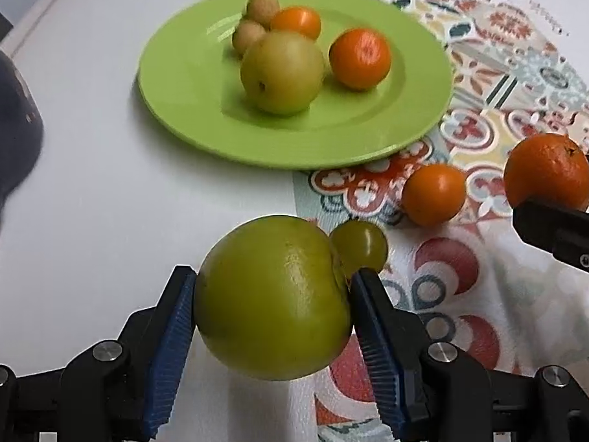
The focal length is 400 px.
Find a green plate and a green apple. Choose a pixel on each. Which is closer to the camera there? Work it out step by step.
Green plate: at (370, 131), depth ≈ 22.0 cm
Green apple: at (276, 296), depth ≈ 9.3 cm
Compare the depths: 9.3 < 22.0
Closer: green apple
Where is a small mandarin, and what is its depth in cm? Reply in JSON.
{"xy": [433, 194], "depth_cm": 18.1}
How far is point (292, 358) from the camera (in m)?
0.092
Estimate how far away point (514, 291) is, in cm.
17.2
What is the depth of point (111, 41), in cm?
32.3
